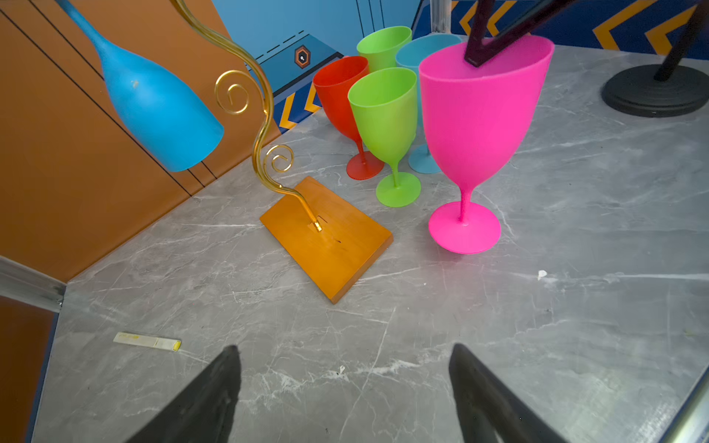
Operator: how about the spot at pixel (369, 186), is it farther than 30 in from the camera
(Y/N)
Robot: N
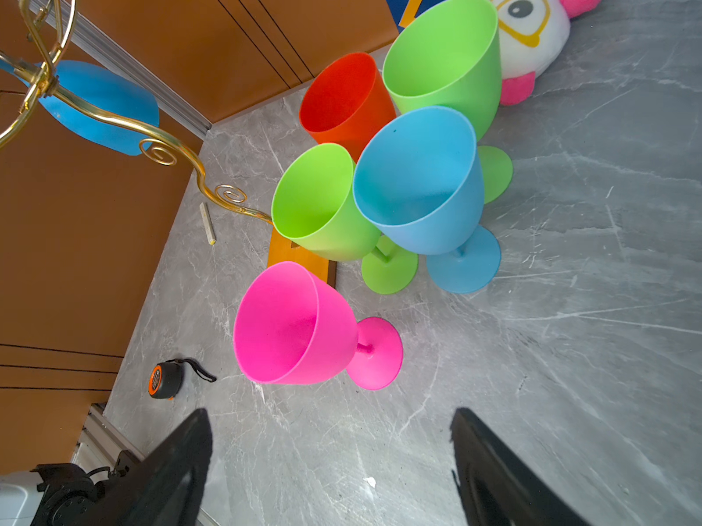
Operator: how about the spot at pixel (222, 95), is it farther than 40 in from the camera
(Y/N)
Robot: N
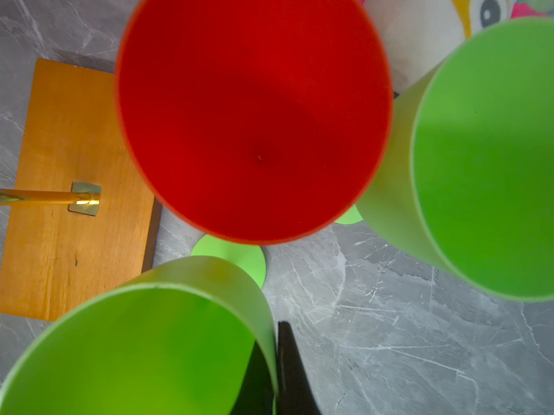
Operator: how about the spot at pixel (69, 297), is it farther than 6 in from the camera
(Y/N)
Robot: Y
